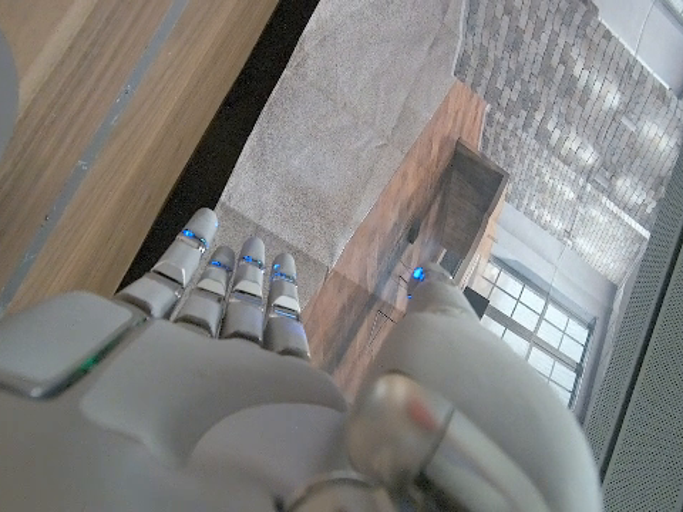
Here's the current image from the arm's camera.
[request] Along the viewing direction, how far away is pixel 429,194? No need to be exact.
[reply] 57 centimeters
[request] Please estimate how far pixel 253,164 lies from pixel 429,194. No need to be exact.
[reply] 30 centimeters
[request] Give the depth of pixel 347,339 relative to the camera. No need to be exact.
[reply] 51 centimeters
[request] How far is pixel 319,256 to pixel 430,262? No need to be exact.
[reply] 20 centimeters
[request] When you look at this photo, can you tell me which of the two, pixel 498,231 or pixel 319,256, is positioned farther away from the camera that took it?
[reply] pixel 498,231
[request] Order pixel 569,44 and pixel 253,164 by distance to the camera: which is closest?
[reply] pixel 253,164
